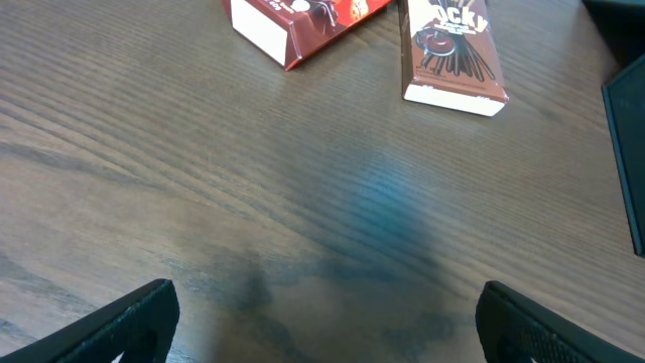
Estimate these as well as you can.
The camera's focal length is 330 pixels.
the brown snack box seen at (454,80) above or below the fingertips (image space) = above
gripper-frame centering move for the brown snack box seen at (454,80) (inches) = 3.7 to the right / 1.3 up
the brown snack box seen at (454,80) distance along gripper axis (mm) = 177
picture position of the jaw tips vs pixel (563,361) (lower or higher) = higher
